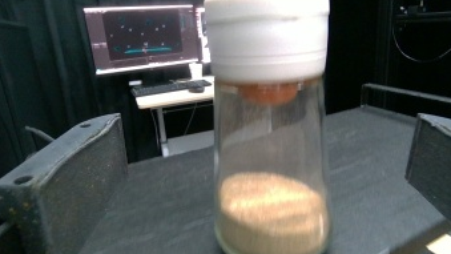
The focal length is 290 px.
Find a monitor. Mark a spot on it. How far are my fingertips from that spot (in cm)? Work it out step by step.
Where the fingertips would meet: at (261, 127), depth ≈ 11.4 cm
Monitor: at (144, 36), depth ≈ 171.0 cm
Ahead = object depth − fingertip depth = 171.0 − 11.4 = 159.6 cm
Right of the fingertips ≈ -55.9 cm
Down from the fingertips ≈ -43.2 cm
Straight-line distance = √(ahead² + right² + down²) = √(159.6² + (-55.9)² + (-43.2)²) = 174.5 cm
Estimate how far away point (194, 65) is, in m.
1.874
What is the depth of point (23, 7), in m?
2.066
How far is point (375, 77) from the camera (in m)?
1.337
